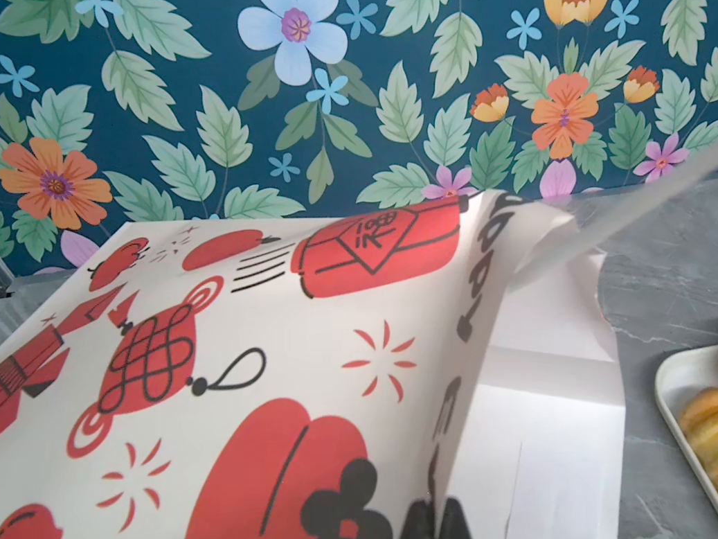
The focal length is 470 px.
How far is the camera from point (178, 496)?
0.138 m

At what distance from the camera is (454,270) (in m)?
0.142

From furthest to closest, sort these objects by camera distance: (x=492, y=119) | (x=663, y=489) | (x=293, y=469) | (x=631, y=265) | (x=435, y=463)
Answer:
(x=492, y=119)
(x=631, y=265)
(x=663, y=489)
(x=293, y=469)
(x=435, y=463)

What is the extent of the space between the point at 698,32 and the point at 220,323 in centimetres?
49.5

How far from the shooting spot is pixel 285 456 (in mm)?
130

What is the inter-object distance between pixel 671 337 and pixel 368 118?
31.9 cm

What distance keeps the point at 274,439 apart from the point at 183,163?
390 mm

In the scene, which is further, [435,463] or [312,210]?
[312,210]

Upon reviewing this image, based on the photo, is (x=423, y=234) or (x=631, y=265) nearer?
(x=423, y=234)

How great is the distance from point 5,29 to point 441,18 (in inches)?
13.36

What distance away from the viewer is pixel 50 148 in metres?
0.462

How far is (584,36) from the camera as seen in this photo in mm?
402

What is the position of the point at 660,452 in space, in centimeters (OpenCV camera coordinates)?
(18.5, 10.6, 25.8)

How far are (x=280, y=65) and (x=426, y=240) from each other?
0.324m

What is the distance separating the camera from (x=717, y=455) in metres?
0.228

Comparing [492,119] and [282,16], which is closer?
[282,16]

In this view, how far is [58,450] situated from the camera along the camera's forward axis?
0.560ft

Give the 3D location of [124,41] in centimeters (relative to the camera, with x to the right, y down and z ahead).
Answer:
(-18.4, -17.3, 41.1)

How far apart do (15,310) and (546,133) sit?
0.529 meters

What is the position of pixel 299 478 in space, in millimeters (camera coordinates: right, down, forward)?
(-14, 50, 124)

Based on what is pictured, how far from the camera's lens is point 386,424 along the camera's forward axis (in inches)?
4.83

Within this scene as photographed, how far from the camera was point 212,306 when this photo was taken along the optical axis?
0.182m

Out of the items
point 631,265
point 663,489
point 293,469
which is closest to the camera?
point 293,469
